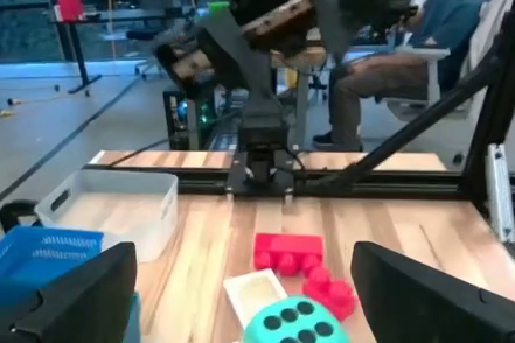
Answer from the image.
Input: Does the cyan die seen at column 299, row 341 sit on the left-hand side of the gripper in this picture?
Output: No
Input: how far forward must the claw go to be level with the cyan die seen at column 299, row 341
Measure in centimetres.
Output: 17.9
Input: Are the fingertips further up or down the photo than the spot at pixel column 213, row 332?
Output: Up
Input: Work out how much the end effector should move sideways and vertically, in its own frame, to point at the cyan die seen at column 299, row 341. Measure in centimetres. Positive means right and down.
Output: 6.5, 18.8
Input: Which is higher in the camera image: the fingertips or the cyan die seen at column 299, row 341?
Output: The fingertips
